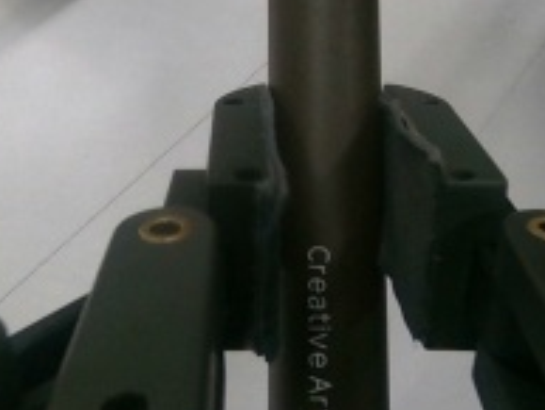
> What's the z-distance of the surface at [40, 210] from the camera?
About 22.1cm.
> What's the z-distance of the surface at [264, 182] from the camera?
About 8.1cm.
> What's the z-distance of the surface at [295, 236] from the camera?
About 9.6cm.
